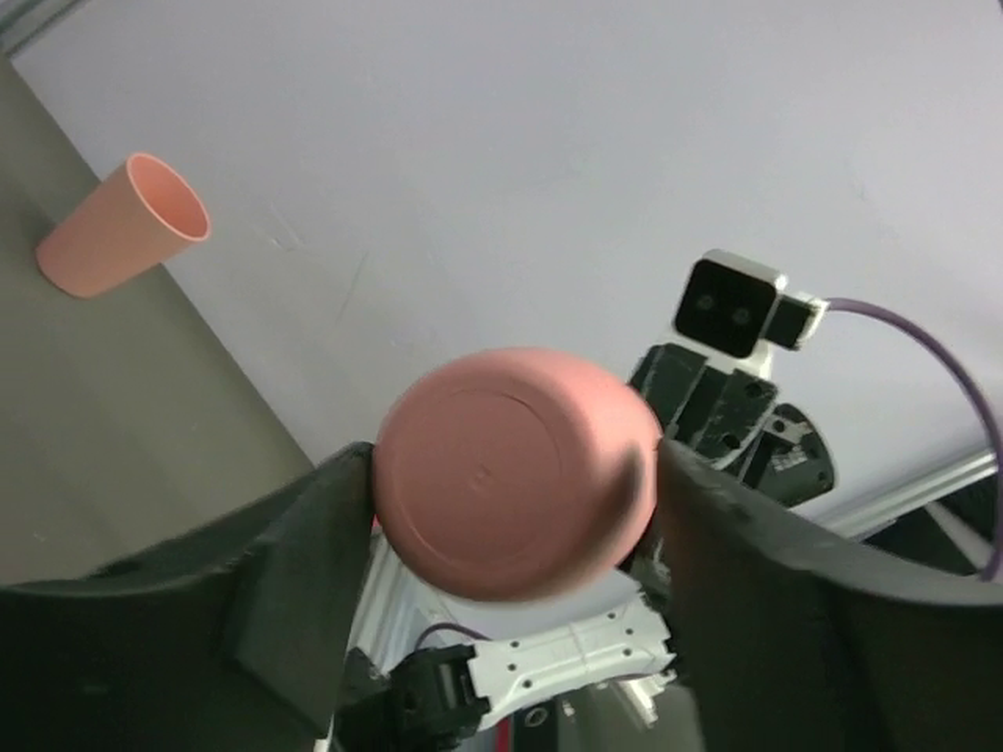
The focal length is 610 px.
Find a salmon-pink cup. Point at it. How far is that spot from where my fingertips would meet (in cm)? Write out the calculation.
Where the fingertips would meet: pixel (513, 456), depth ≈ 14.9 cm
Salmon-pink cup: pixel (144, 215), depth ≈ 50.6 cm
Ahead = object depth - fingertip depth = 50.6 - 14.9 = 35.7 cm
Right of the fingertips ≈ -30.5 cm
Down from the fingertips ≈ -15.4 cm
Distance = sqrt(ahead^2 + right^2 + down^2) = sqrt(35.7^2 + (-30.5)^2 + (-15.4)^2) = 49.4 cm
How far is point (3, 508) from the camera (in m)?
0.407
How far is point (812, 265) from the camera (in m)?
0.718
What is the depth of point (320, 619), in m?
0.102
